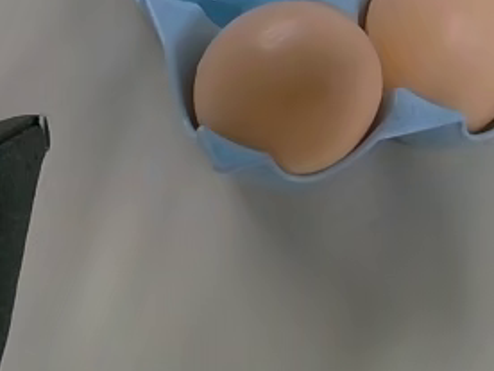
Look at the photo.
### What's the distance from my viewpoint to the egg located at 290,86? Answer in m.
0.146 m

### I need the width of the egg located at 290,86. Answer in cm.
3.9 cm

